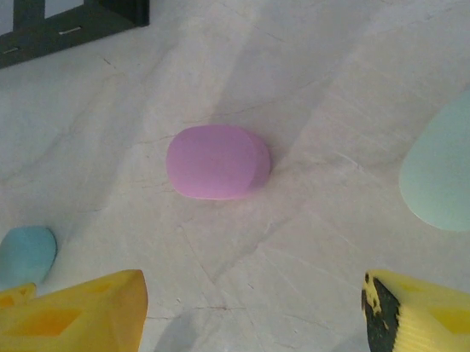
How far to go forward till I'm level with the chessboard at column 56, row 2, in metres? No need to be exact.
0.18 metres
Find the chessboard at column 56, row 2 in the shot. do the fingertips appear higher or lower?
lower
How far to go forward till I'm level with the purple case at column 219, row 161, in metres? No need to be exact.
0.09 metres
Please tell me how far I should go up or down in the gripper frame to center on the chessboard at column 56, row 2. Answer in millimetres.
up by 70 millimetres
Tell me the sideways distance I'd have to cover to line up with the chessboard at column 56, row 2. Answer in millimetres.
left by 134 millimetres
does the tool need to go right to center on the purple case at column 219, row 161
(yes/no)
no
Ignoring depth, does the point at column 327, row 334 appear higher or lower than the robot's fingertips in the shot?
lower
